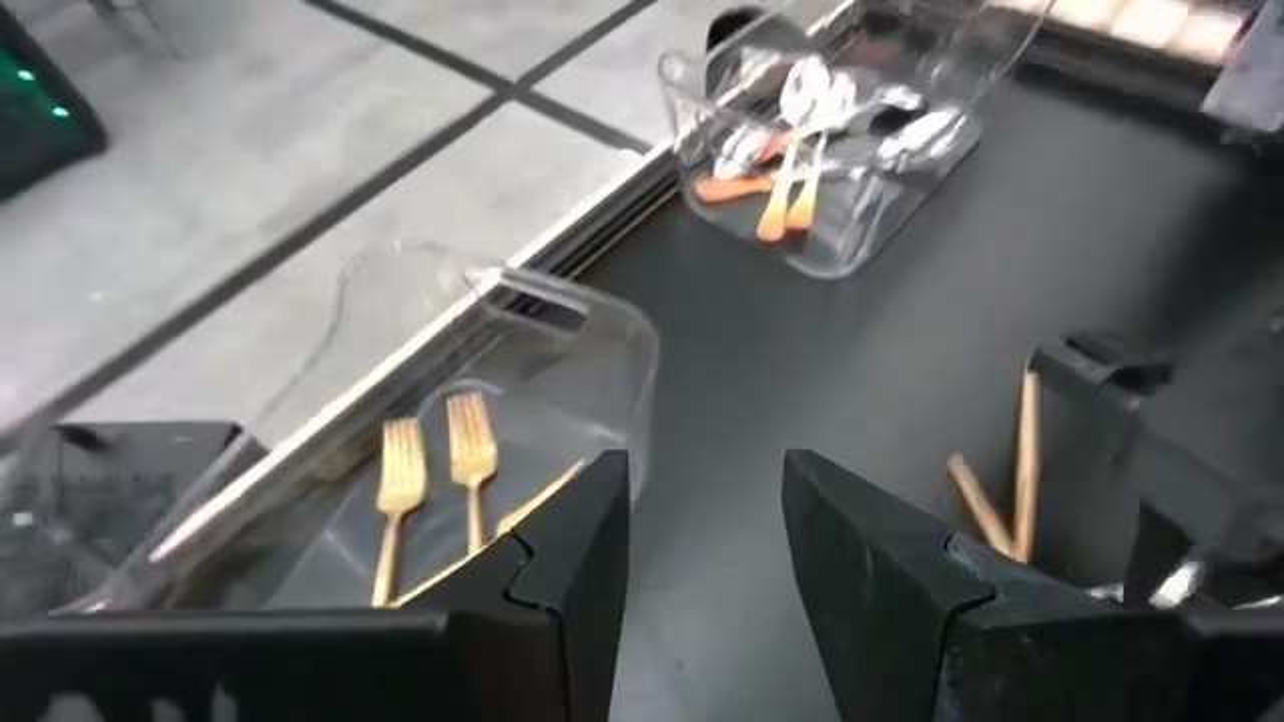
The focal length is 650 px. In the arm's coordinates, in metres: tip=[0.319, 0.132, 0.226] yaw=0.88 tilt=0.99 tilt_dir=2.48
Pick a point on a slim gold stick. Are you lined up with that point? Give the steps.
Slim gold stick: pixel (955, 468)
Where the gripper would land, going straight down: (695, 714)
Offset right in the picture ~ 0.147 m
Offset up in the picture ~ 0.116 m
Picture right, in the arm's axes = (cos(yaw), sin(yaw)) = (cos(0.88), sin(0.88)) = (0.637, 0.771)
Picture up, in the arm's axes = (-sin(yaw), cos(yaw)) = (-0.771, 0.637)
Move = offset right * picture right + offset up * picture up = 0.147 * (0.637, 0.771) + 0.116 * (-0.771, 0.637) = (0.004, 0.187) m
Goal = tip + move = (0.319, 0.132) + (0.004, 0.187) = (0.323, 0.319) m
Distance to move = sqrt(0.004**2 + 0.187**2) = 0.187 m
Lined up (within 0.02 m)? 0.187 >= 0.02, so no
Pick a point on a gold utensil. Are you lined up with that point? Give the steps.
Gold utensil: pixel (404, 484)
Where the gripper would land, going straight down: (695, 714)
Offset right in the picture ~ -0.157 m
Offset up in the picture ~ 0.114 m
Picture right, in the arm's axes = (cos(yaw), sin(yaw)) = (cos(0.88), sin(0.88)) = (0.637, 0.771)
Picture up, in the arm's axes = (-sin(yaw), cos(yaw)) = (-0.771, 0.637)
Move = offset right * picture right + offset up * picture up = -0.157 * (0.637, 0.771) + 0.114 * (-0.771, 0.637) = (-0.188, -0.048) m
Goal = tip + move = (0.319, 0.132) + (-0.188, -0.048) = (0.131, 0.084) m
Distance to move = sqrt((-0.188)**2 + (-0.048)**2) = 0.194 m
Lined up (within 0.02 m)? 0.194 >= 0.02, so no
